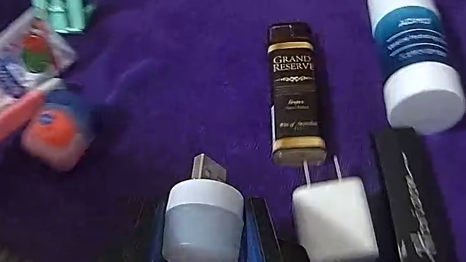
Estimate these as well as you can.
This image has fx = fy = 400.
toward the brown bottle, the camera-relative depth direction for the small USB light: farther
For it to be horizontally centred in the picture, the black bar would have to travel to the left.
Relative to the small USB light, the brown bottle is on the right in the image.
